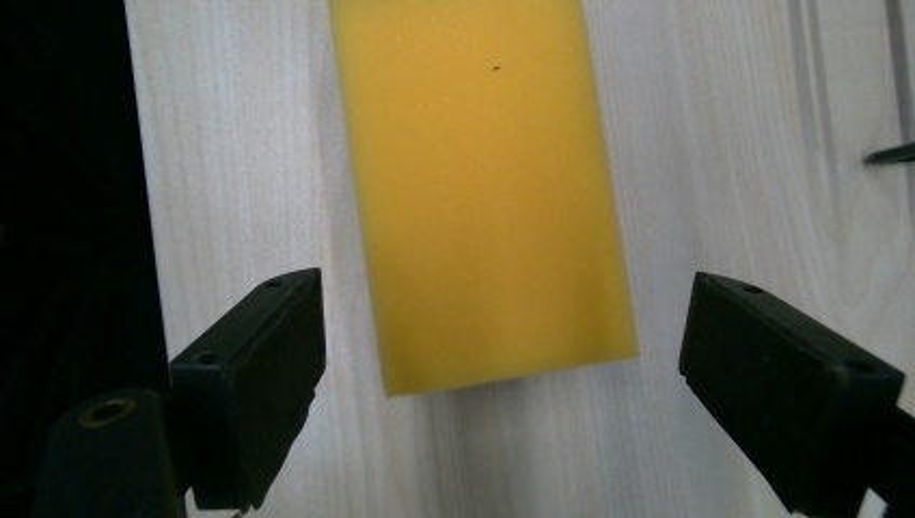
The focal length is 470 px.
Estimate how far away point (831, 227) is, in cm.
16.4
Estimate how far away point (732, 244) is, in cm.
16.3
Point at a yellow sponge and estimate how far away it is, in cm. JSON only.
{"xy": [486, 212], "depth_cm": 12.5}
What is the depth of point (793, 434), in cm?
6.2
